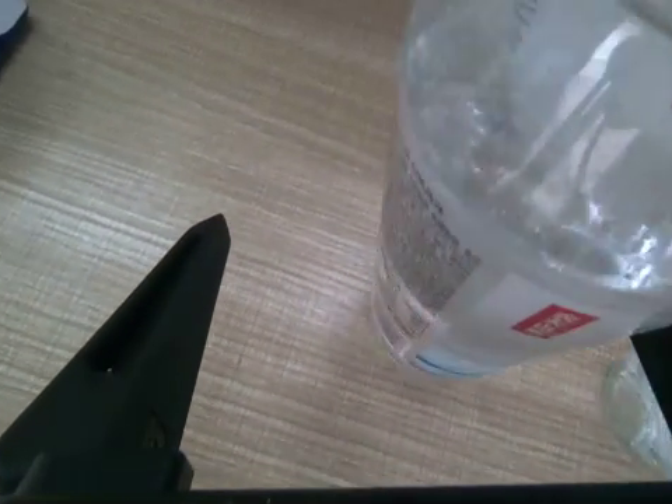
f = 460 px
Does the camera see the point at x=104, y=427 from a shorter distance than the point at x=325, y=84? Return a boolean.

True

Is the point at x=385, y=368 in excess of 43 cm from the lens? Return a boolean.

False

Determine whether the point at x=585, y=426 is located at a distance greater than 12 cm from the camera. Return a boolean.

True

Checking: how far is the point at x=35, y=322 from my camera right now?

18.9 cm

